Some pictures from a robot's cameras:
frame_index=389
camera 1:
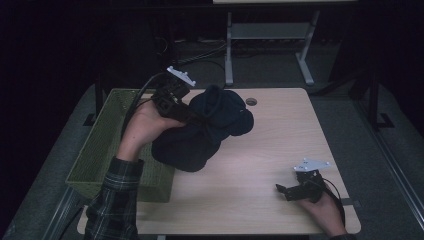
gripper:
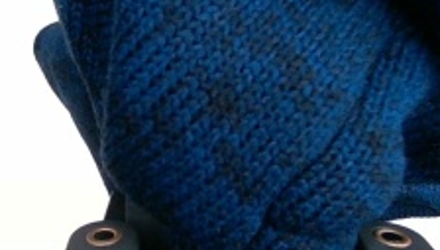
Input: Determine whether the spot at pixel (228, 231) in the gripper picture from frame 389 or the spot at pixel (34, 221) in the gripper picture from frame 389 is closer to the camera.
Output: spot at pixel (228, 231) in the gripper picture from frame 389
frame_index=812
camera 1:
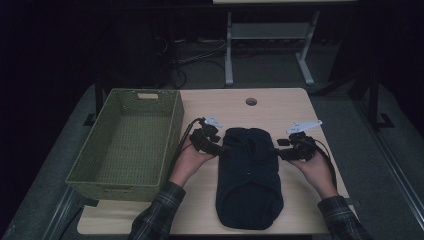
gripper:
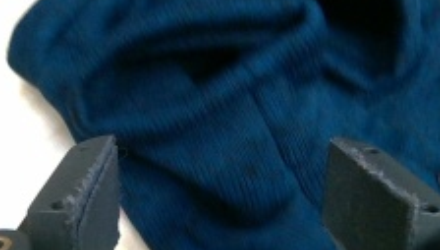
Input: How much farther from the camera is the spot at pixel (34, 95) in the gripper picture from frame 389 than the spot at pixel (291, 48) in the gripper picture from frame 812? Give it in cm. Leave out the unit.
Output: 19.0
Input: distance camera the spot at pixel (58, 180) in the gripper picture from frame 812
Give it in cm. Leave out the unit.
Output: 7.9
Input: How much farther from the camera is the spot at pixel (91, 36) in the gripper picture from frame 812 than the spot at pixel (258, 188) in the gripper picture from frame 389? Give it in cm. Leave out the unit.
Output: 10.4
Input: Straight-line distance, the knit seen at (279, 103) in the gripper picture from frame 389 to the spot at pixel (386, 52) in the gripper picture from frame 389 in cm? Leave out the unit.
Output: 2.0
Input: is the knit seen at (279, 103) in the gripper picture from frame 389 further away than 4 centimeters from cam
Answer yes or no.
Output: Yes
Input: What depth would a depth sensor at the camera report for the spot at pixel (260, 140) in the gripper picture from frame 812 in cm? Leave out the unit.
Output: 15.6
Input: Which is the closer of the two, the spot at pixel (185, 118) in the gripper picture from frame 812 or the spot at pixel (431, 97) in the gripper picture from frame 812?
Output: spot at pixel (185, 118) in the gripper picture from frame 812
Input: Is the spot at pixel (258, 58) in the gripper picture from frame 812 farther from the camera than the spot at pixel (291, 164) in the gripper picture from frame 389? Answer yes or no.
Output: Yes
